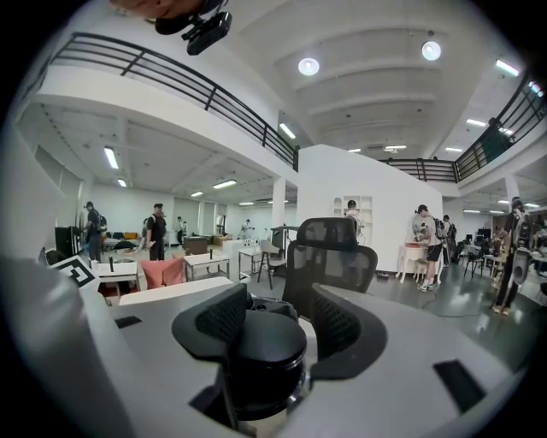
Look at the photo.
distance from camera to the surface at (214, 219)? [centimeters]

626.8 cm

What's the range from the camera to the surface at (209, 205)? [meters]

6.014 m

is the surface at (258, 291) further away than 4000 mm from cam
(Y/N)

N

